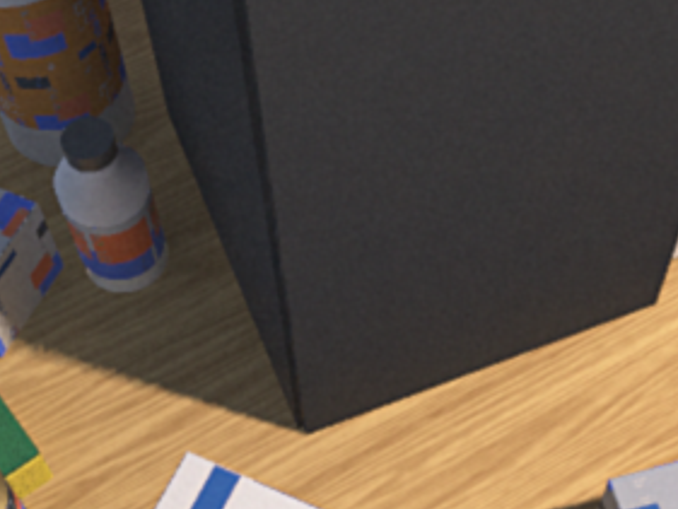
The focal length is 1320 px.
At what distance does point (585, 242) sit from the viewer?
0.709 m

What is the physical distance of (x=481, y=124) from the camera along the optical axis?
0.579 m

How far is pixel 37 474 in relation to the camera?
0.751 meters

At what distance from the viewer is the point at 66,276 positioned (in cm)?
84.1

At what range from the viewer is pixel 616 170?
0.658 m
